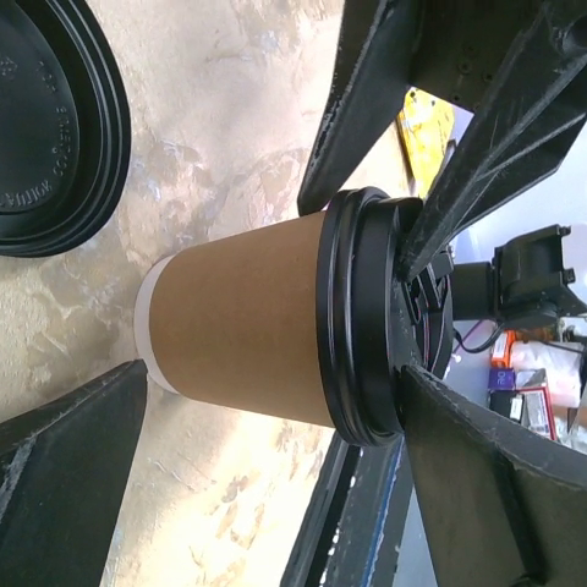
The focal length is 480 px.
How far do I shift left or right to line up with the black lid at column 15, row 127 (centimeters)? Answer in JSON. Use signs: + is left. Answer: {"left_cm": 7.6}
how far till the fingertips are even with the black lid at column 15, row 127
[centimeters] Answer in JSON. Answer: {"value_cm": 5.3}
